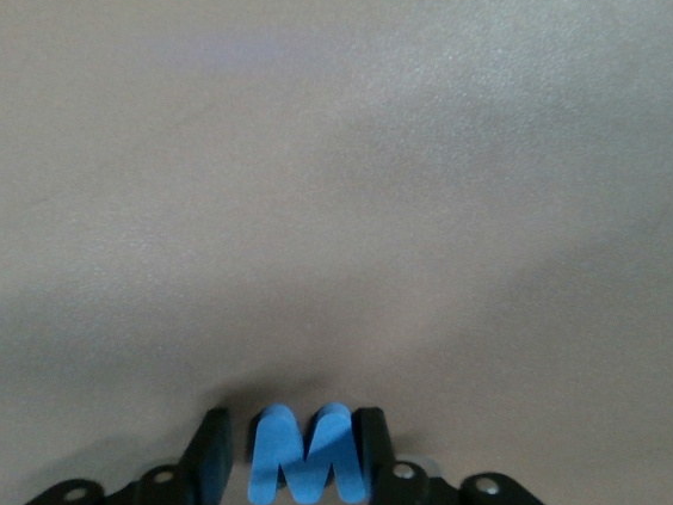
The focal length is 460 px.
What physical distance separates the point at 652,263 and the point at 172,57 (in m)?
0.17

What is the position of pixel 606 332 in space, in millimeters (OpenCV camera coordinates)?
(89, 26, 153)

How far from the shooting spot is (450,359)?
0.501 feet

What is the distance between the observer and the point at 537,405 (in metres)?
0.15

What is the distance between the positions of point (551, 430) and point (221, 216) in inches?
5.16

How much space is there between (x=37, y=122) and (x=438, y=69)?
12.7 centimetres

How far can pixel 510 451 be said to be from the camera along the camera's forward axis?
0.16 meters

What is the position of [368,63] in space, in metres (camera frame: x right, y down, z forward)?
(0.010, -0.058, 0.144)

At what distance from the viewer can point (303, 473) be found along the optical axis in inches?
5.74

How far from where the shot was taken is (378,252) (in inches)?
5.86

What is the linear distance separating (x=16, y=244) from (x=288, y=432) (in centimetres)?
10.7

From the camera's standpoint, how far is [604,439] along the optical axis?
0.513ft

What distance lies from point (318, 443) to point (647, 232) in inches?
4.96

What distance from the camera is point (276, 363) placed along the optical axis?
15.1 cm

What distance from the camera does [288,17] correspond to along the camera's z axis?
14.2cm

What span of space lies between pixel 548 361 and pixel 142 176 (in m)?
0.14

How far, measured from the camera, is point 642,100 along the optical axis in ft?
0.48

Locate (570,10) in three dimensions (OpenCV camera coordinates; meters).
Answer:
(0.072, -0.075, 0.144)
